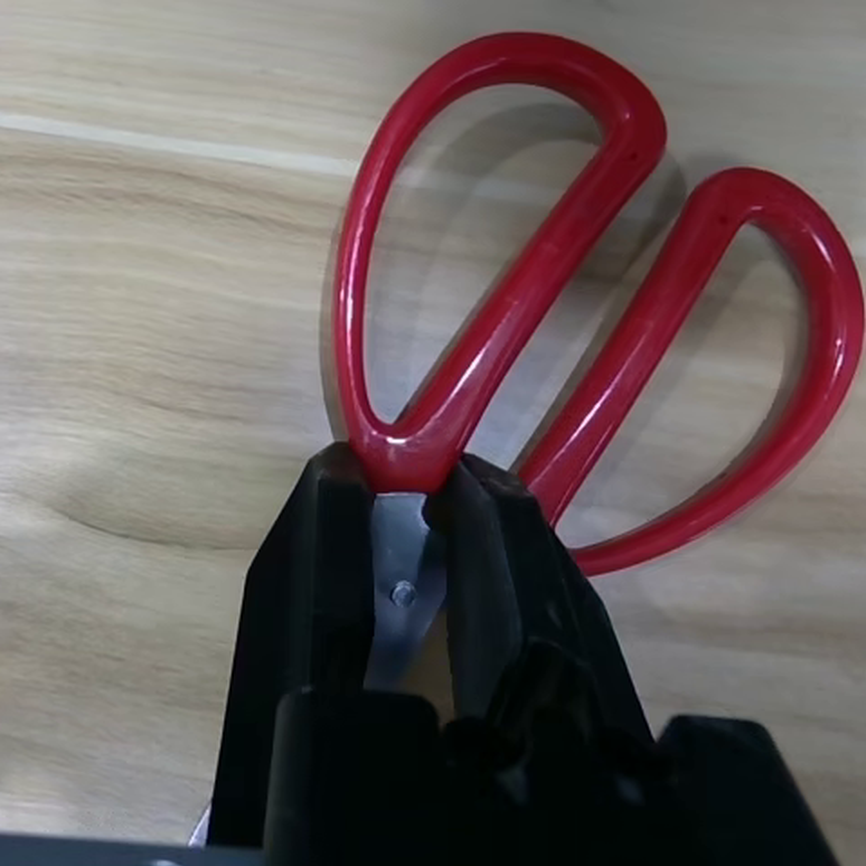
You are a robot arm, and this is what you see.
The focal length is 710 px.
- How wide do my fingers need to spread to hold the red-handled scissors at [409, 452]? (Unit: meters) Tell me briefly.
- From the image, the width of the red-handled scissors at [409, 452] is estimated at 0.039 meters.
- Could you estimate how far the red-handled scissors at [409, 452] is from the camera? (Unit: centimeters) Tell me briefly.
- Seen from the camera, the red-handled scissors at [409, 452] lies at a depth of 11.4 centimeters.
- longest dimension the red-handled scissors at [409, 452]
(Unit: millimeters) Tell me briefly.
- Physically, the red-handled scissors at [409, 452] is about 76 millimeters in length.
